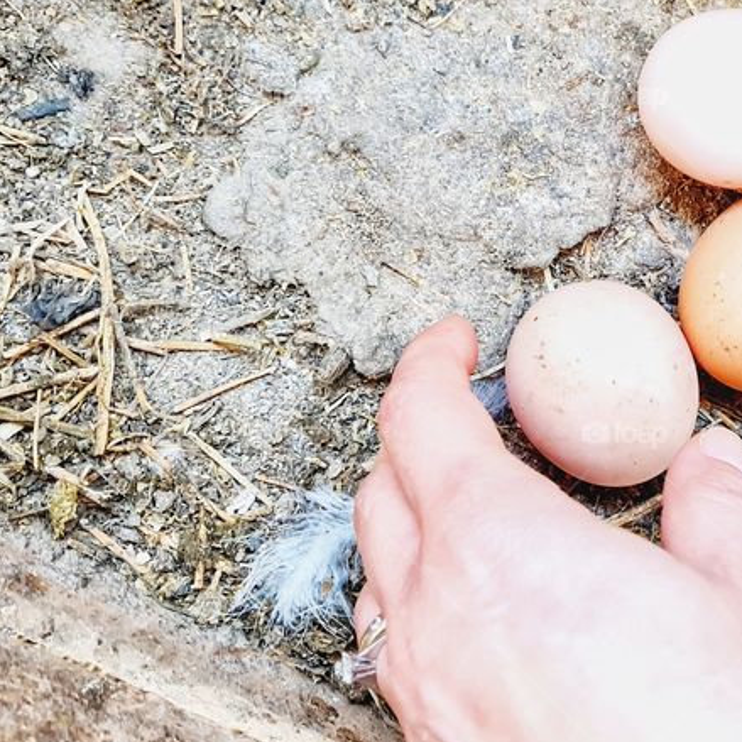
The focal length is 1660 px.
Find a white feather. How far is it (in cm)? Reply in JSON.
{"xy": [306, 565], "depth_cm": 41.3}
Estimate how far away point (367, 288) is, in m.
0.439
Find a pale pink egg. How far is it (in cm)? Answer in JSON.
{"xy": [741, 100], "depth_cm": 41.3}
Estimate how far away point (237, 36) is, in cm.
44.8
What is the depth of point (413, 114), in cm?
44.7
